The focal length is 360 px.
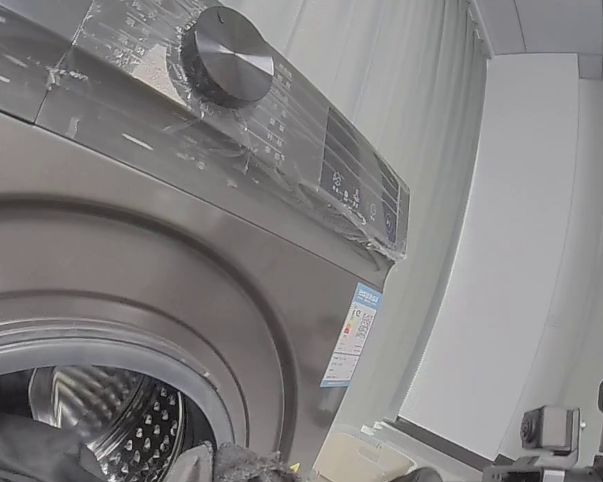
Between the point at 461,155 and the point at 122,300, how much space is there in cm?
253.0

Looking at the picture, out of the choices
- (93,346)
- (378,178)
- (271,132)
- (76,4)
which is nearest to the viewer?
(76,4)

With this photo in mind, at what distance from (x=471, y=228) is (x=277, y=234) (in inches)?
101.51

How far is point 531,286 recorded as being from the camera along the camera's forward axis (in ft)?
7.37

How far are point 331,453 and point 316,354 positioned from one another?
2.845 ft

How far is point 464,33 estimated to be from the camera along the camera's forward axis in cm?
222.7

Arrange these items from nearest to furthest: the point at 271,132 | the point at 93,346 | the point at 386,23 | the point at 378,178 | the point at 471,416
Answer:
the point at 93,346 → the point at 271,132 → the point at 378,178 → the point at 386,23 → the point at 471,416

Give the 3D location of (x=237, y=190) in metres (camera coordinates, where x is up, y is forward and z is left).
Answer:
(0.031, 0.217, 0.038)

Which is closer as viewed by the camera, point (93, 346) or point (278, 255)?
point (93, 346)

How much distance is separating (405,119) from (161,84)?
1630 mm

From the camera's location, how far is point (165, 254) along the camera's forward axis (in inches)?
7.71

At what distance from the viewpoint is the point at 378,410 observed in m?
2.15

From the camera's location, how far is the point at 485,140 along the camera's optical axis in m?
2.63

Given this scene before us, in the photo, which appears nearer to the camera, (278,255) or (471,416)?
(278,255)

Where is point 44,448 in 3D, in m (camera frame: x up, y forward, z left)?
(-0.229, 0.286, 0.266)

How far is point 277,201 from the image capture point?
247 mm

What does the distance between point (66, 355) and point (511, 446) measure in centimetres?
277.0

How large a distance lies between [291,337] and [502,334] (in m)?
2.42

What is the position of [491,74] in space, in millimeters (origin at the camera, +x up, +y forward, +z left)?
(1310, 2707, -1567)

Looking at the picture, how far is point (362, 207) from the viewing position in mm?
327

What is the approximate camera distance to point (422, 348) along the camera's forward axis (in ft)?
7.93

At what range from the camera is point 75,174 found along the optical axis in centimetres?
14.3

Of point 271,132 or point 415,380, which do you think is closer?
point 271,132
